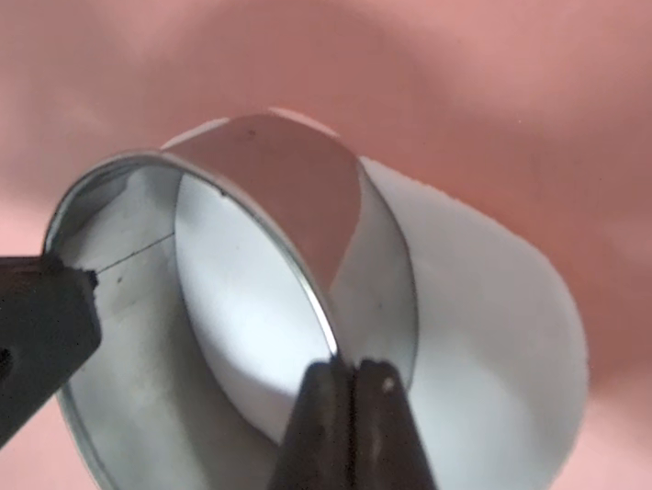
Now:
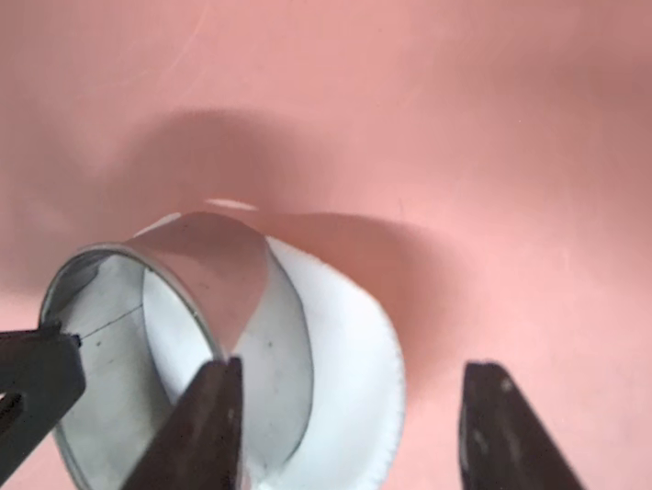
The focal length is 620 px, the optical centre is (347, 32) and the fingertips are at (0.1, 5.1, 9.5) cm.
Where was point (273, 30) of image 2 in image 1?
out of view
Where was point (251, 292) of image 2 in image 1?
[340, 227]
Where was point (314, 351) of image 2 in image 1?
[423, 309]
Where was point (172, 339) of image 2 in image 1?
[215, 278]
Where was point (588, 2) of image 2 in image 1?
out of view
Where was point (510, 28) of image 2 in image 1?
out of view
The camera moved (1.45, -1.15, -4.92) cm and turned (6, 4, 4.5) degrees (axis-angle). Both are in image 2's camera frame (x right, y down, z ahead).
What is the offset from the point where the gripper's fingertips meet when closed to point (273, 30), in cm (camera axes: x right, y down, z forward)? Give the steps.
Match in image 1: out of view, so can't triangulate
Estimated depth ≈ 17.4 cm
Right of the camera = (x - centre x) · depth / focal length = (273 - 347) · 17.4 / 620 = -2.1 cm
Down from the camera = (y - centre y) · depth / focal length = (30 - 32) · 17.4 / 620 = -0.1 cm
From the fingertips = (right, down, depth) - fingertips = (-2.1, -0.1, 17.4) - (0.1, 5.1, 9.5) = (-2.2, -5.2, 7.9) cm
Would closing now pinch that exact spot? no
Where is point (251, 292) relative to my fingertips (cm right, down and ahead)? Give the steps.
Match in image 1: (340, 227)
Lens distortion: small, but non-square pixels can throw off triangulation
Estimated depth ≈ 15.0 cm
Right of the camera ≈ -2.3 cm
Down from the camera ≈ 5.9 cm
From the fingertips = (right, down, depth) - fingertips = (-2.3, 5.9, 15.0) - (0.1, 5.1, 9.5) = (-2.4, 0.8, 5.5) cm
Would closing now pinch that exact spot? no
